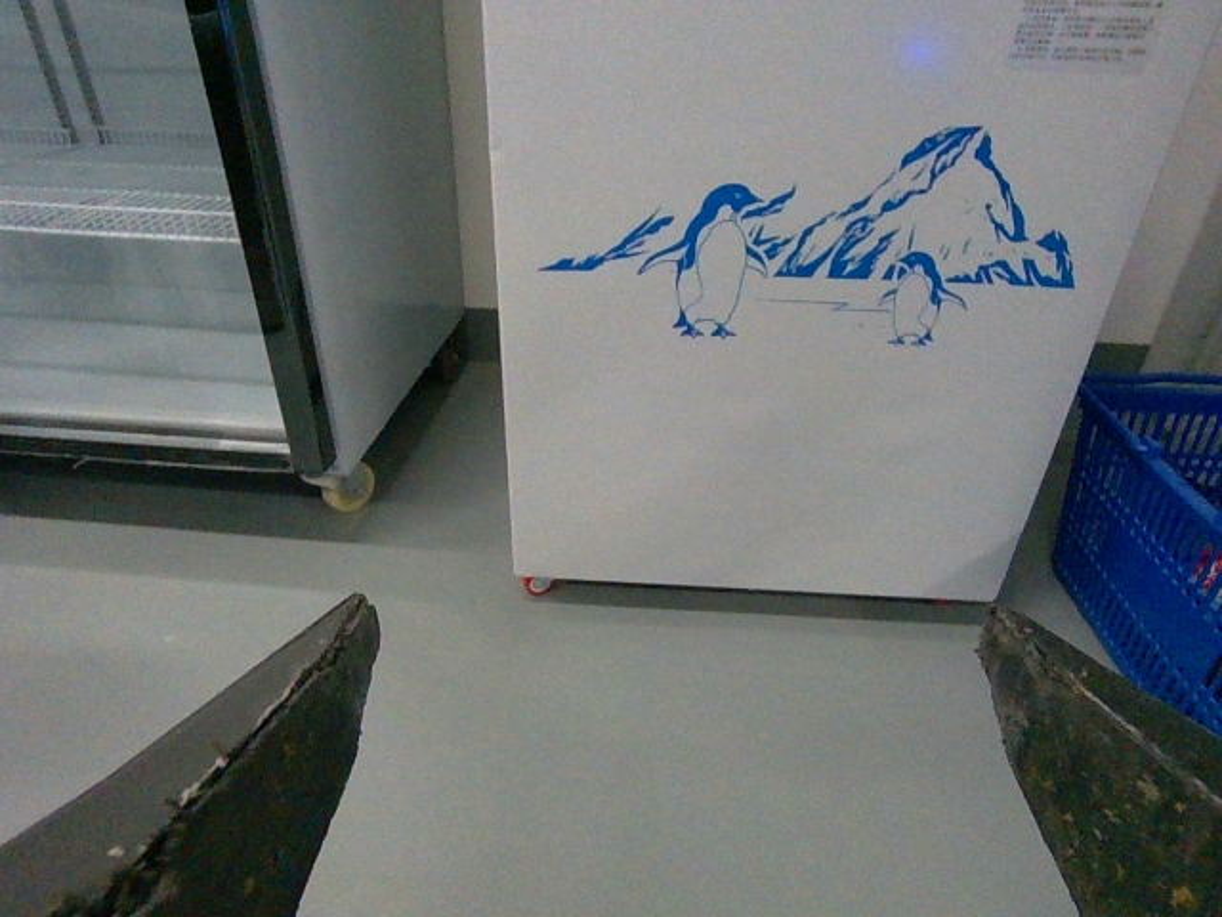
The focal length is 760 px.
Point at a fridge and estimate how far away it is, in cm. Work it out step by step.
Pixel: (812, 239)
Edge pixels: (501, 300), (1108, 300)
Apparent size = 1108 - 501 = 607 px
Real size ≈ 48.2 cm
Distance = focal length · real size / apparent size = 760 · 48.2 / 607 = 60.3 cm
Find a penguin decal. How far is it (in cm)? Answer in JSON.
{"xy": [913, 304], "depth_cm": 60.8}
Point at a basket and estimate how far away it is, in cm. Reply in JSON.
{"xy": [1138, 539], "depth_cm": 71.1}
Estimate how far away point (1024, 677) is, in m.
0.090
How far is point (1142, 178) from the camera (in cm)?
54.5
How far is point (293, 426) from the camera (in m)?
0.765
